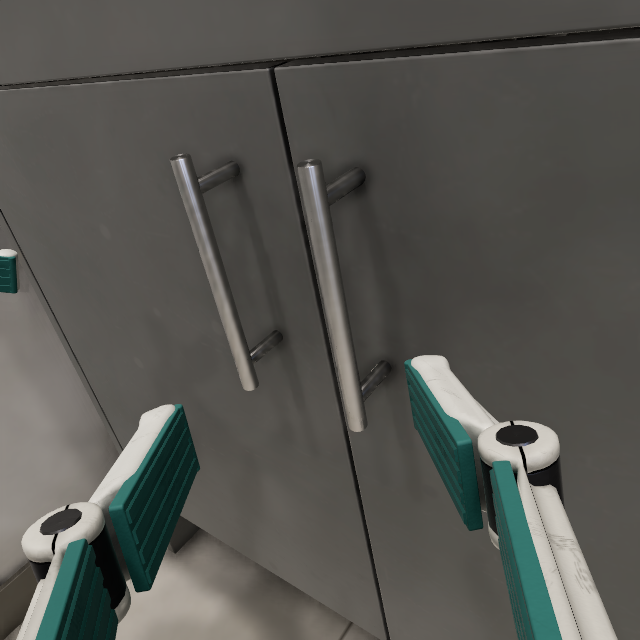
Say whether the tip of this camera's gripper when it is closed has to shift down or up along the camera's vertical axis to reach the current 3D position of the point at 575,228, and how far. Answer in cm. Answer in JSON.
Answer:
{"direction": "up", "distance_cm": 7.5}

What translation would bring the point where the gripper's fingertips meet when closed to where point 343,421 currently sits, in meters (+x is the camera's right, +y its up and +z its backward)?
(0.024, -0.042, -0.260)

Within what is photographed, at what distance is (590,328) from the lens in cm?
26.2

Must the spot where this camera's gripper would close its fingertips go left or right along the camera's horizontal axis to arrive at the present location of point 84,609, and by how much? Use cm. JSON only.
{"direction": "left", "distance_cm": 3.9}

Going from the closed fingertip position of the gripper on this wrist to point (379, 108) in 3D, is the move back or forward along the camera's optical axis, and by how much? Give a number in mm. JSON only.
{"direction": "forward", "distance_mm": 98}

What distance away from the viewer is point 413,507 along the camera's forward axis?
1.411ft

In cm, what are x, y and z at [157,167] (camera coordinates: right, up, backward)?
(-11.5, 10.8, -39.5)

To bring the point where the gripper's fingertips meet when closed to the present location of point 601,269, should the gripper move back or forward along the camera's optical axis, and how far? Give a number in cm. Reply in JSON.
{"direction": "forward", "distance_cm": 7.5}

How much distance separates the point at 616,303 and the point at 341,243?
0.149 meters

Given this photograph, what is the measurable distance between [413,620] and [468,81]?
1.607ft

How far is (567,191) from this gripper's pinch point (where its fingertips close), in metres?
0.157

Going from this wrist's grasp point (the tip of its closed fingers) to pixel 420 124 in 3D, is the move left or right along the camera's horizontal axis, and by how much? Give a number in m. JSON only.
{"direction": "right", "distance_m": 0.053}

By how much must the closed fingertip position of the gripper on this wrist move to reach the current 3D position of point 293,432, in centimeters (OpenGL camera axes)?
(-1.7, -6.1, -31.0)

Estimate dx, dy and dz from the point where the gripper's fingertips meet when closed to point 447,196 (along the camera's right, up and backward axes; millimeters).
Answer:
(68, 96, -101)

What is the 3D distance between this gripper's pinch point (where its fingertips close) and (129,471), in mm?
50

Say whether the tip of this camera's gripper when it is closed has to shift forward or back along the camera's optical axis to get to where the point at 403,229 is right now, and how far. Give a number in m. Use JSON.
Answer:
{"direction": "forward", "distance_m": 0.127}

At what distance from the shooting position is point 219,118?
333 mm

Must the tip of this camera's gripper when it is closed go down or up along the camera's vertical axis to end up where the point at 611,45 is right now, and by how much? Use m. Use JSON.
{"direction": "up", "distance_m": 0.134}

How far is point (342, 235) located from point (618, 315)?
14.9 centimetres

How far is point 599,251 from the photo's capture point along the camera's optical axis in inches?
9.45
